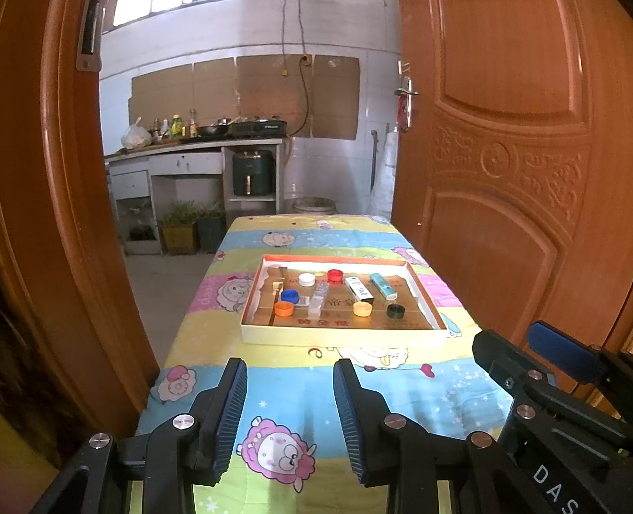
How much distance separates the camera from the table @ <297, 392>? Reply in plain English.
The table @ <297, 392> is at a depth of 31.9 centimeters.
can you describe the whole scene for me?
a table with a colourful striped cartoon cloth holds a shallow tray of bottle caps and small boxes, with black gripper fingers reaching in from the front. wooden doors or frames stand on both sides, and behind the table there's a kitchen counter with a stove, bottles and a pan against a white tiled wall.
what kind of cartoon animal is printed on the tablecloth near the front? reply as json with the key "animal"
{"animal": "sheep"}
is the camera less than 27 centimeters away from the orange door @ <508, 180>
No
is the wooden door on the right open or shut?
wide open
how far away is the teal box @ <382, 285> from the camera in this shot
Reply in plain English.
As far as I can tell, the teal box @ <382, 285> is 53.3 centimeters from the camera.
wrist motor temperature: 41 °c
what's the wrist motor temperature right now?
the wrist motor is at 41 °c.
